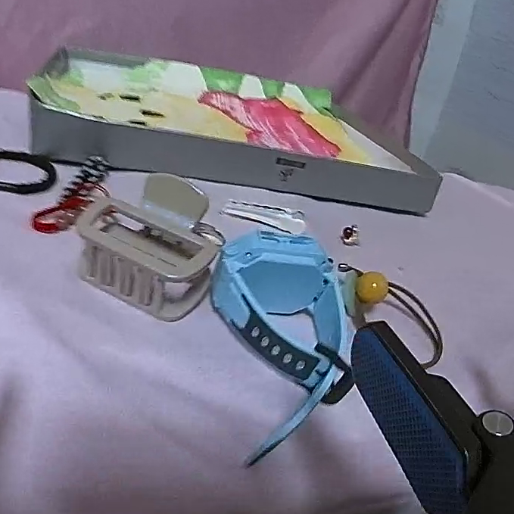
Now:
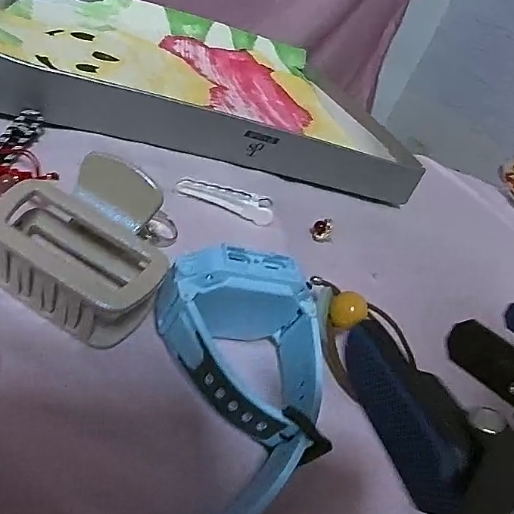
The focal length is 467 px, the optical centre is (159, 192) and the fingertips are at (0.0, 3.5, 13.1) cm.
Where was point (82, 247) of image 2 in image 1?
[151, 248]
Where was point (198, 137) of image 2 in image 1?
[237, 168]
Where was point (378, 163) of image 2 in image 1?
[399, 176]
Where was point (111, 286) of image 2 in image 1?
[175, 268]
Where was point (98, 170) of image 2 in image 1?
[157, 185]
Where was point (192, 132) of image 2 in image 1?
[231, 164]
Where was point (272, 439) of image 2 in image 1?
[311, 378]
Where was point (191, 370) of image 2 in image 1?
[240, 329]
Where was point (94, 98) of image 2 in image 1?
[147, 143]
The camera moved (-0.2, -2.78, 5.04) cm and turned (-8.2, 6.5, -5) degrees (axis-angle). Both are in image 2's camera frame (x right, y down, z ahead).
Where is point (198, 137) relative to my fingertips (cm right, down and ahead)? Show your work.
In image 1: (237, 168)
Lens distortion: small
Corrected for the turn = (237, 168) rotated by (8.2, -6.5, 5) degrees = (189, 105)
Disparity in y = 105 − 137 = -32 px
Pixels from centre = 105 − 192 = -87 px
Depth = (focal length × move down − pixels from centre × move ahead) / disparity = (467 × (-2.78) − (-87) × 5.04) / (-32) = (-1298.26 − (-438.48)) / (-32) = -859.78 / (-32) = 26.9 cm
Right of the camera = (x − centre x) × depth / focal length = (198 − 159) × 26.9 / 467 = 2.2 cm
Down from the camera = (y − centre y) × depth / focal length = (137 − 192) × 26.9 / 467 = -3.2 cm
From the fingertips = (right, down, depth) − fingertips = (2.2, -3.2, 26.9) − (0.0, 3.5, 13.1) = (2.2, -6.7, 13.8) cm
Between the fingers? no
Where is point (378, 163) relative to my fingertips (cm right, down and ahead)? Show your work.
In image 1: (399, 176)
Lens distortion: too large to triangulate
Estimated depth ≈ 31.0 cm
Right of the camera ≈ 15.8 cm
Down from the camera ≈ -2.1 cm
From the fingertips = (right, down, depth) − fingertips = (15.8, -2.1, 31.0) − (0.0, 3.5, 13.1) = (15.8, -5.6, 17.9) cm
Between the fingers? no
